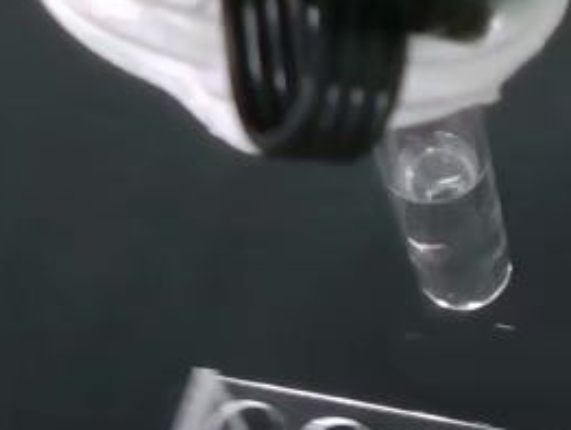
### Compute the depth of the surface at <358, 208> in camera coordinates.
~18.2in

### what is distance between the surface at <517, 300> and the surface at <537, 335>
~0.5in

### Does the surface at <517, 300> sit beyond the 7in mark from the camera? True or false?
true

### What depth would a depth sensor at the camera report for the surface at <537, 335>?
~16.6in

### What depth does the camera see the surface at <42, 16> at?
~21.6in

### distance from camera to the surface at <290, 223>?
~18.2in

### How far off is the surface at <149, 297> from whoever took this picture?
~18.0in

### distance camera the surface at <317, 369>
~16.9in

